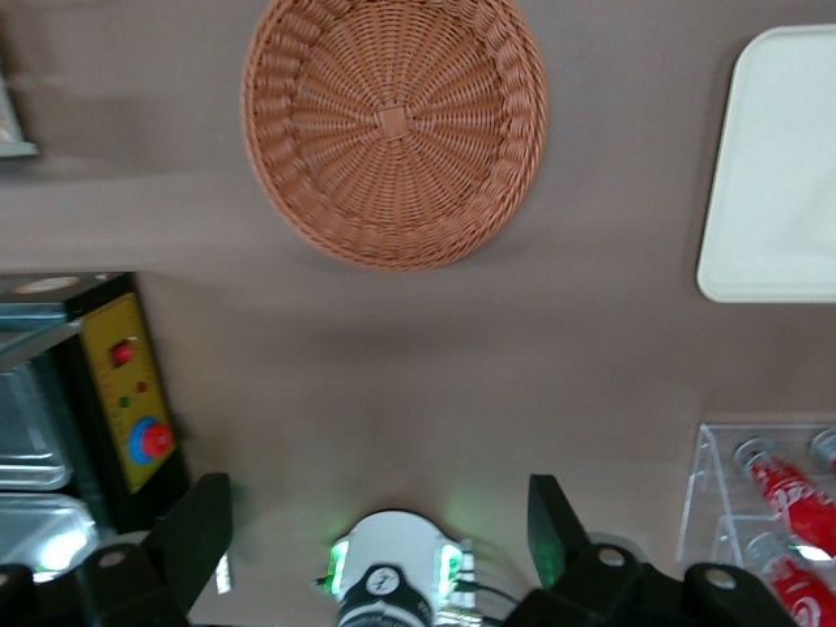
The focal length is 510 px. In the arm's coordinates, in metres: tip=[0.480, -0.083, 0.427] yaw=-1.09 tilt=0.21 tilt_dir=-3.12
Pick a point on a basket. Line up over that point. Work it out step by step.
Basket: pixel (393, 124)
Going straight down, the gripper lands at: (443, 236)
Error right in the picture ~ -0.054 m
Error up in the picture ~ 0.113 m
Picture right, in the arm's axes = (cos(yaw), sin(yaw)) = (cos(-1.09), sin(-1.09)) = (0.462, -0.887)
Picture up, in the arm's axes = (-sin(yaw), cos(yaw)) = (0.887, 0.462)
Move = error right * picture right + error up * picture up = -0.054 * (0.462, -0.887) + 0.113 * (0.887, 0.462) = (0.075, 0.100) m
New position = tip + move = (0.480, -0.083) + (0.075, 0.100) = (0.555, 0.017) m
Distance to move = sqrt(0.075**2 + 0.100**2) = 0.125 m
Lined up already (within 0.02 m)? 0.125 >= 0.02, so no
